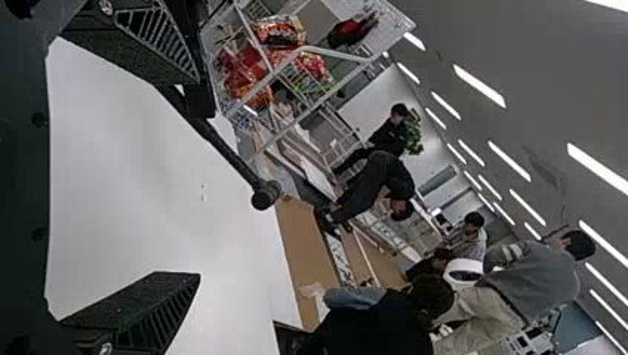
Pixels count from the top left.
Quick one: the surface at (456, 169) nearer the lens than the surface at (470, 332)? Yes or no? -> No.
Estimate how far from the lens the surface at (105, 264) is. -> 1.3 ft.
Work out whether the surface at (382, 80) or the surface at (89, 216) is the more distant one. -> The surface at (382, 80).
Distance, the surface at (470, 332) to the surface at (456, 169)? -> 20.5 ft.
Is the surface at (55, 258) nearer to the point the photo was taken from than the surface at (498, 298)? Yes or no? -> Yes.
The surface at (55, 258) and the surface at (105, 264): distance? -> 0.2 ft.
